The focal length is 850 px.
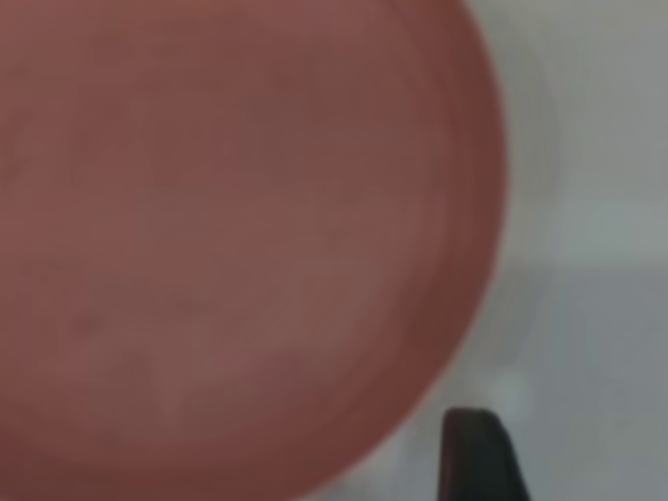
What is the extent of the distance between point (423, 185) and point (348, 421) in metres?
0.076

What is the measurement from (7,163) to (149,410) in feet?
0.303

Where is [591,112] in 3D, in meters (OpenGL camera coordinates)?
(0.080, 0.043, -0.273)

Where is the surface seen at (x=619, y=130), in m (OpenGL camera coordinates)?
(0.088, 0.037, -0.271)

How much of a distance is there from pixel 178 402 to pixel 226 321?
28 mm

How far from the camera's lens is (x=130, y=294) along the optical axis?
262mm

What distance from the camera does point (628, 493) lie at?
25.1 cm

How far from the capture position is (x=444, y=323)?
256mm

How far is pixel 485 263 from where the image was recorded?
25.9 centimetres

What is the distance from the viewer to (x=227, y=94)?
0.273m

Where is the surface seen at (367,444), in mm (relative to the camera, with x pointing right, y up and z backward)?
(10, -57, -249)

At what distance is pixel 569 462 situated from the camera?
0.253 m

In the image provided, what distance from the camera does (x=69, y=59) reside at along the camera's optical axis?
0.907ft

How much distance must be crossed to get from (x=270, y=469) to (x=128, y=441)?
4.4 cm

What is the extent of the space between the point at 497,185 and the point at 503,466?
162mm

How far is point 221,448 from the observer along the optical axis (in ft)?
0.820

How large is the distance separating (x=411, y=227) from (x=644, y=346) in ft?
0.253

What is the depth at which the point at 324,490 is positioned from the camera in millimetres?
253
